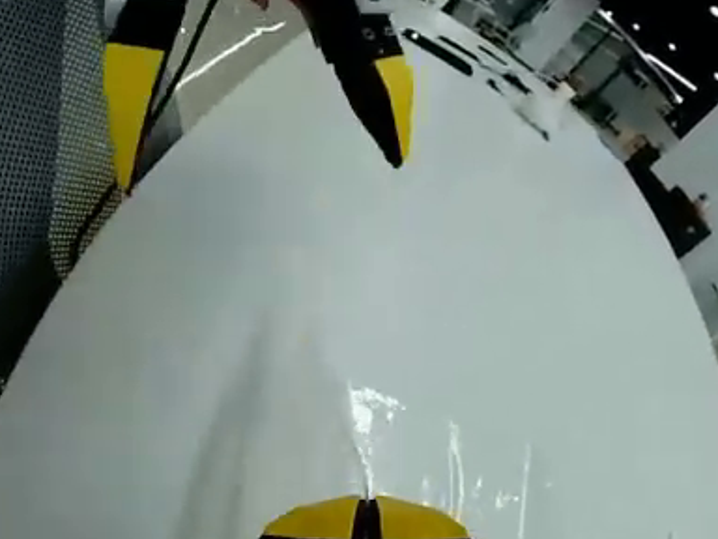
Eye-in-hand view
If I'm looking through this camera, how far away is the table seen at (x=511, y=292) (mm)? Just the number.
335
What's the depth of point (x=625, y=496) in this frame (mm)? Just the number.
263
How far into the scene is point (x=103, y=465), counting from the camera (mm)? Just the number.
127
